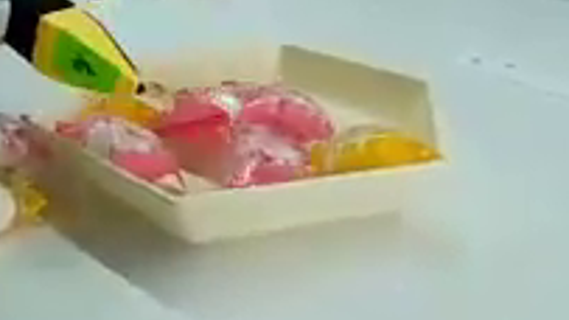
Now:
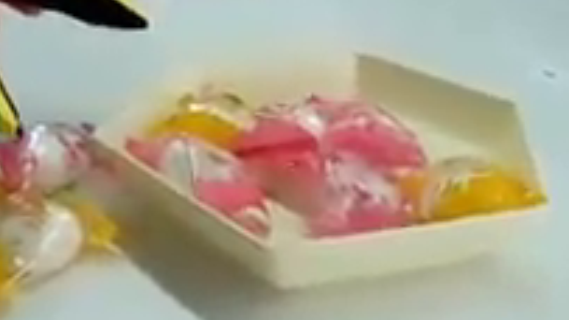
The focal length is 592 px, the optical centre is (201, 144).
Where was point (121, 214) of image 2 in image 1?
[50, 187]
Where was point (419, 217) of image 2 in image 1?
[316, 174]
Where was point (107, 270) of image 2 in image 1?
[36, 236]
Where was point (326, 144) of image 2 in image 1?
[240, 120]
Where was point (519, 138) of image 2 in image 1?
[426, 109]
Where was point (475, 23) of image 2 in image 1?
[407, 20]
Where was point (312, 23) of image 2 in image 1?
[247, 25]
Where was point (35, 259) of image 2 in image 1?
out of view
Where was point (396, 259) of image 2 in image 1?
[297, 213]
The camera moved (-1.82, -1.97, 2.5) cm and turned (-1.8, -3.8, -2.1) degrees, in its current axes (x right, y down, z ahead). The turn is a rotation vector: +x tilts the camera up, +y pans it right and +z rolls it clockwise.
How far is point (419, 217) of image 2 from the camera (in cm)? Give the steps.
Same point in image 1: (316, 174)
Lens distortion: too large to triangulate
Depth by eye ~ 21.3 cm
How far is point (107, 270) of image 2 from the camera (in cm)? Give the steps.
Same point in image 1: (36, 236)
Lens distortion: too large to triangulate
Depth by eye ~ 22.7 cm
